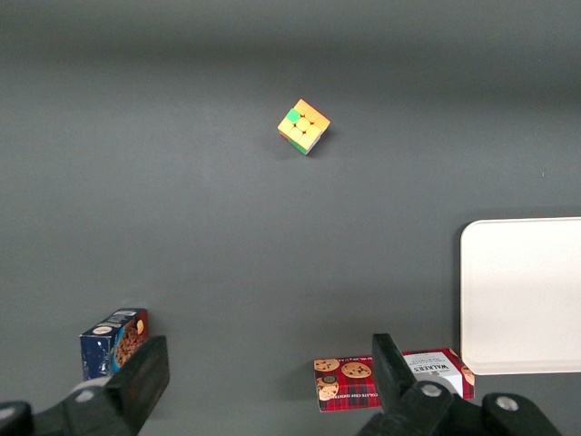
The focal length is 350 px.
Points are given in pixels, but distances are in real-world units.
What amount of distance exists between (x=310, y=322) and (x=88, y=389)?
518mm

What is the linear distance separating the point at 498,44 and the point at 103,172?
689mm

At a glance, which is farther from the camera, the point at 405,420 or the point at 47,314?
the point at 47,314

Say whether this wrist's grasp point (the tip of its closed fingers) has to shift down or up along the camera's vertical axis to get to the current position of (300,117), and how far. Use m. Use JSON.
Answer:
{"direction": "up", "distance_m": 0.211}

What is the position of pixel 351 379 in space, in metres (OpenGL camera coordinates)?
(0.090, -0.242, -0.542)

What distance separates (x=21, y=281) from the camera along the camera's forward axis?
1.977 ft

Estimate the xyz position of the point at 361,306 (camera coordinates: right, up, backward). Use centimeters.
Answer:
(11.8, -14.4, -60.4)

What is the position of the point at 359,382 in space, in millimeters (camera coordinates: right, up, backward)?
(100, -243, -533)

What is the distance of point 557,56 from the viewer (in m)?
0.57

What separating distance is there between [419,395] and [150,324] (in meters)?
0.59

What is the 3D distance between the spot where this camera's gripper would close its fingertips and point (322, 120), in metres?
0.43

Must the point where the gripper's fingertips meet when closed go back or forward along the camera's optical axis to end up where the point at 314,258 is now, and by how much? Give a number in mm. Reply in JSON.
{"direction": "forward", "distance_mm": 435}

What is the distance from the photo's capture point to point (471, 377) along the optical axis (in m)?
0.53

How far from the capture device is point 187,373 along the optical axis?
613 mm

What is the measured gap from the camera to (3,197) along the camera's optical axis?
1.948ft

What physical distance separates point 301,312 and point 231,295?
0.12 metres

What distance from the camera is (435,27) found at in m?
0.57

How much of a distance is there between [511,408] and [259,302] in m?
0.53

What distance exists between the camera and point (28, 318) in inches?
23.89

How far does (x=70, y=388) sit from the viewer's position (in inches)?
24.23

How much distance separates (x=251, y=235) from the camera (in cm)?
59.7

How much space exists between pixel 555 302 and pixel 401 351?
0.28 meters

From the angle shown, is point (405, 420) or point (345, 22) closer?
point (405, 420)

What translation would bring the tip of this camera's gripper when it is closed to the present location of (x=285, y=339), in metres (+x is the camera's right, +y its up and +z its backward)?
(-0.001, -0.149, -0.445)
